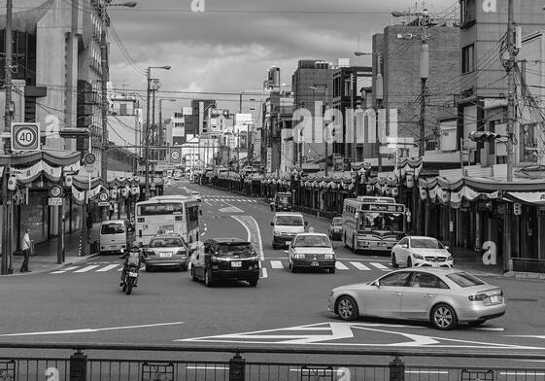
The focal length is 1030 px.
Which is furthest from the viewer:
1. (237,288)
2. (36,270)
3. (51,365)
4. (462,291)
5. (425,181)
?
(425,181)

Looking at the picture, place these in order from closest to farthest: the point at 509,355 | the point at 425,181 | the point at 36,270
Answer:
the point at 509,355
the point at 36,270
the point at 425,181

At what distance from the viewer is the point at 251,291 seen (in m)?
34.8

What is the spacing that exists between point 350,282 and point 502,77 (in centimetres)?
3610

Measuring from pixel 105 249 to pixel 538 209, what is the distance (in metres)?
23.3

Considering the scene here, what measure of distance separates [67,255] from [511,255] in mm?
23080

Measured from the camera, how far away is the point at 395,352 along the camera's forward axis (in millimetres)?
14423

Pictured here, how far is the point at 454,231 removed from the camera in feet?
221

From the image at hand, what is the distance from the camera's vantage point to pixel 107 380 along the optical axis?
17.7 meters

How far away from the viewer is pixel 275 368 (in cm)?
1883

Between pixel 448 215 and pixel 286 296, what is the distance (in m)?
38.2

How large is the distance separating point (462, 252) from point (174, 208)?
17.7 m

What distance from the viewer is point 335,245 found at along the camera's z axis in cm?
6488

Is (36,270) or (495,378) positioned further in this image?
(36,270)

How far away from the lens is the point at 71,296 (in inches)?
1279

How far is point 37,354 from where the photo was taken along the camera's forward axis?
20892 mm

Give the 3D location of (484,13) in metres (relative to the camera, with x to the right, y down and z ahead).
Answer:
(15.22, -12.74, 72.90)

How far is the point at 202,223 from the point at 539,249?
33474mm

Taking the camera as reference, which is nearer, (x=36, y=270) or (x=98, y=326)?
(x=98, y=326)

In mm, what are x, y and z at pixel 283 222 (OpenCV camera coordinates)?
(658, 1856, 60739)

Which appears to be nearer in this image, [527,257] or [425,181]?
[527,257]

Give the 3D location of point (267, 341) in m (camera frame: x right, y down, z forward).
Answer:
(-0.09, 3.27, 22.40)

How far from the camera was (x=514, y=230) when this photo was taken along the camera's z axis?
53805 mm
